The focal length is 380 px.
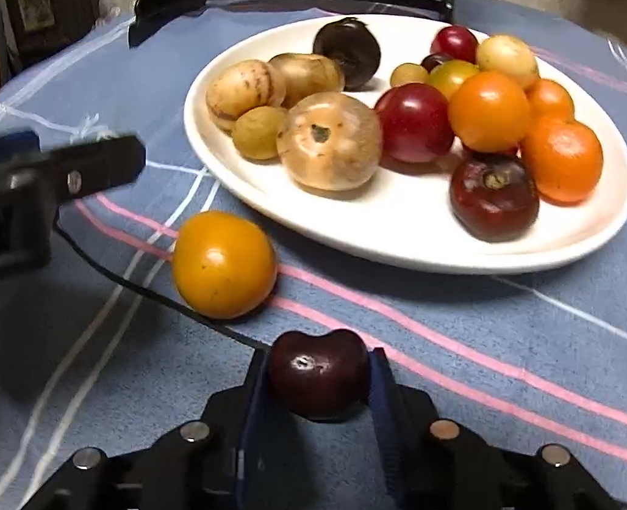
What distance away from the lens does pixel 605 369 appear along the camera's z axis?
0.112 m

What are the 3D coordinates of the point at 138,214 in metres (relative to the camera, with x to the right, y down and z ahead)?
(-0.090, -0.021, 0.177)

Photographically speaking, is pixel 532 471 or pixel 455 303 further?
pixel 455 303

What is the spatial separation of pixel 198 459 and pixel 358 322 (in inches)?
3.17

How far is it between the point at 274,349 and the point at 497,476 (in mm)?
75

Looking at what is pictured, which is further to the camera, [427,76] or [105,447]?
[427,76]

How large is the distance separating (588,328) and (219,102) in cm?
19.5

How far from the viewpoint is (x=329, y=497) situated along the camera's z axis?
0.326 feet

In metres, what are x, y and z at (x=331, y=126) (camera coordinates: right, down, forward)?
(0.007, -0.053, 0.148)

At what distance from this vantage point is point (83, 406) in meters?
0.118

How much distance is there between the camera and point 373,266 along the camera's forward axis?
5.93 inches

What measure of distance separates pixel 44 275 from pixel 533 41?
17.86 inches

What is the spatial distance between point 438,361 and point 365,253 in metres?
0.049

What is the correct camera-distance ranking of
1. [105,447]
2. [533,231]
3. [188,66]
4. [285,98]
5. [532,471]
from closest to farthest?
[532,471]
[105,447]
[533,231]
[285,98]
[188,66]

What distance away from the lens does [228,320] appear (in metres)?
0.139

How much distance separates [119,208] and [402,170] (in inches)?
5.82

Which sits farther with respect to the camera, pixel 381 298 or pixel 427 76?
pixel 427 76

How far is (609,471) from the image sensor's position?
0.087m

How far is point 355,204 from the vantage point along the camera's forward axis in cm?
16.4

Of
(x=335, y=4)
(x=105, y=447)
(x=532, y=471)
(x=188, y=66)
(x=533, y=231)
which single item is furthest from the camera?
(x=335, y=4)

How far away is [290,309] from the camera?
0.141 meters

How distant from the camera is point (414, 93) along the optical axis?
0.499 feet

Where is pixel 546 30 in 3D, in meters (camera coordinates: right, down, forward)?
(0.272, -0.268, 0.319)
